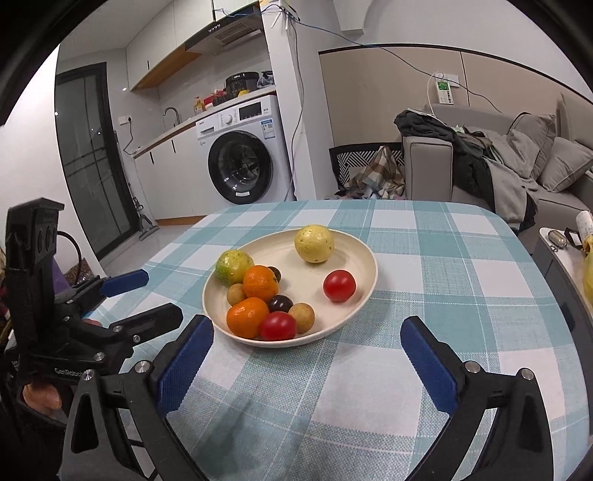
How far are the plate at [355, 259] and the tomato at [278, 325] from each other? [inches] Around 5.5 in, point to point.
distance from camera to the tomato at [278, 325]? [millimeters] It's 175 mm away.
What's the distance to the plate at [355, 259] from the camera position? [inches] Roughly 10.8 in.
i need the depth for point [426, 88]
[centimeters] Depth: 105.9 cm.
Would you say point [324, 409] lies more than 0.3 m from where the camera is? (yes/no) no
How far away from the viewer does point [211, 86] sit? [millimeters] The depth is 1513 mm.
